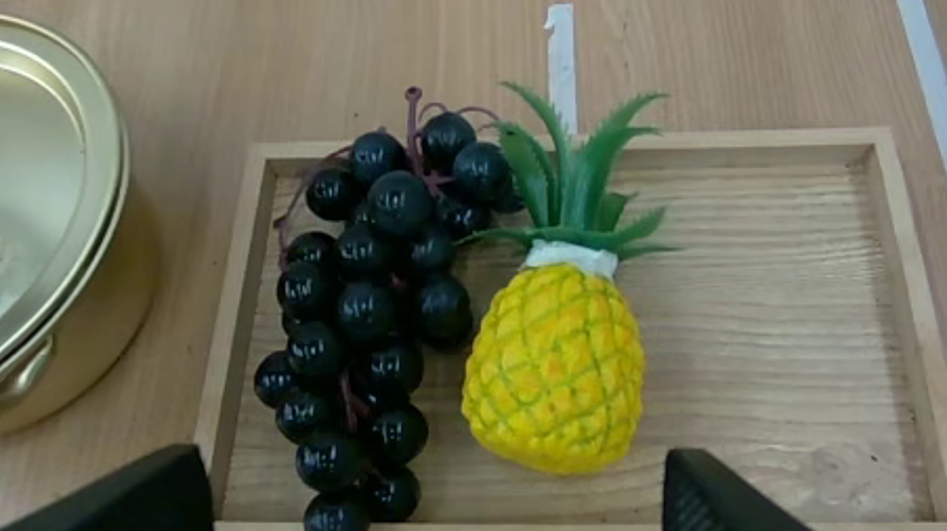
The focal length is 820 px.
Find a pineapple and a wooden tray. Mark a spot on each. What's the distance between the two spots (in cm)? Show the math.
Pineapple: at (553, 389), depth ≈ 24.0 cm
Wooden tray: at (790, 328), depth ≈ 30.3 cm
Offset in the image plane ≈ 9.1 cm
Depth offset = 30.3 - 24.0 = 6.3 cm
Distance = sqrt(offset in the image plane^2 + depth offset^2) = sqrt(9.1^2 + 6.3^2) = 11.1 cm
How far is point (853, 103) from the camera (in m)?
0.35
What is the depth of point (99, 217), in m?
0.27
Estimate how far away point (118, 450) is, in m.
0.31
